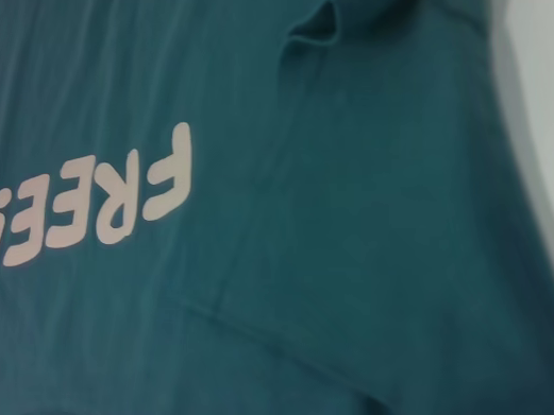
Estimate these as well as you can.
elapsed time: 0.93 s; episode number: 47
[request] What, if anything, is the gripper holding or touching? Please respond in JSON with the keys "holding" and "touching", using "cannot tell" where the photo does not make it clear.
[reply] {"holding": "cannot tell", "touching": "cannot tell"}
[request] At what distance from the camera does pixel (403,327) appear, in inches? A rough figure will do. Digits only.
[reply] 9
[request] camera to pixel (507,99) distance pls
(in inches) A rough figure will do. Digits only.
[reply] 9
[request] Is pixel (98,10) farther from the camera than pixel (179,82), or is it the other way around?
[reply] pixel (98,10)
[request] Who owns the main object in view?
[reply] The photo cannot tell.
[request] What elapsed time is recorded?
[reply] 0.93 s
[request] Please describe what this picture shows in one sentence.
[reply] The picture shows a close view of teal fabric, apparently a garment, bearing pale lettering that reads "FREE" in mirror image, with a pale surface visible along the right edge.
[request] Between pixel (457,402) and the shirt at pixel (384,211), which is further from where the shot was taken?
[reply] shirt at pixel (384,211)
